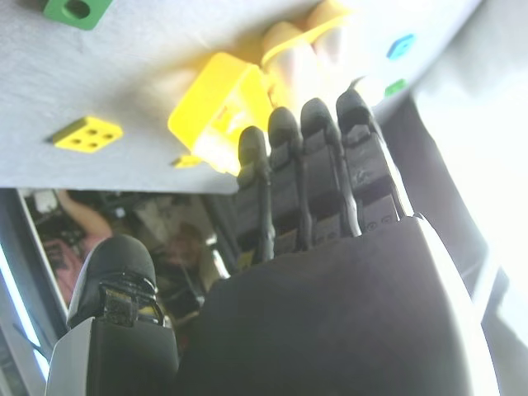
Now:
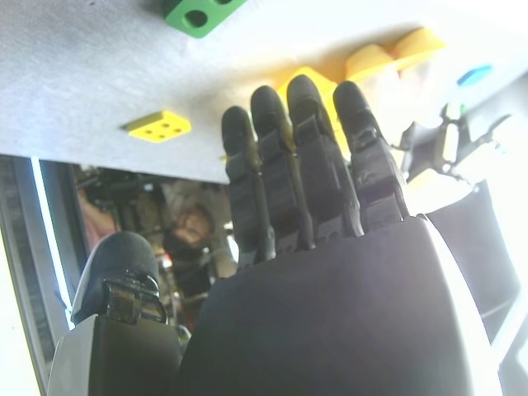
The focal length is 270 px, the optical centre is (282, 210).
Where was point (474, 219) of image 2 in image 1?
[436, 187]
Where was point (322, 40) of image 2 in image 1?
[228, 22]
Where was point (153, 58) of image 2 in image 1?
[51, 59]
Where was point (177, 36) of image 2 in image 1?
[69, 32]
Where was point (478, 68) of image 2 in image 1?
[402, 37]
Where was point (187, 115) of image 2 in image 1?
[114, 119]
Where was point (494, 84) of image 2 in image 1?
[426, 54]
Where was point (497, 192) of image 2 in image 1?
[451, 158]
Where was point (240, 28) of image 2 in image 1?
[133, 16]
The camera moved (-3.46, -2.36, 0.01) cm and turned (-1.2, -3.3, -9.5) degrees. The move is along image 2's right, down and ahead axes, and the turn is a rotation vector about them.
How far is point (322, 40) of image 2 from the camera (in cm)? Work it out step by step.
In image 1: (228, 22)
Lens distortion: small
Without the rotation = (228, 22) rotated by (1.2, 3.3, 9.5) degrees = (276, 10)
Disparity in x = 276 - 322 = -46 px
Pixels from centre = 276 - 282 = -6 px
Depth = (focal length · move right - pixels from centre · move ahead) / disparity = (270 · (-3.46) - (-6) · 0.01) / (-46) = (-934.2 - (-0.06)) / (-46) = -934.14 / (-46) = 20.3 cm
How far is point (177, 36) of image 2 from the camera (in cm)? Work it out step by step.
In image 1: (69, 32)
Lens distortion: small
Without the rotation = (69, 32) rotated by (1.2, 3.3, 9.5) degrees = (121, 0)
Disparity in x = 121 - 177 = -56 px
Pixels from centre = 121 - 282 = -161 px
Depth = (focal length · move right - pixels from centre · move ahead) / disparity = (270 · (-3.46) - (-161) · 0.01) / (-56) = (-934.2 - (-1.61)) / (-56) = -932.59 / (-56) = 16.7 cm
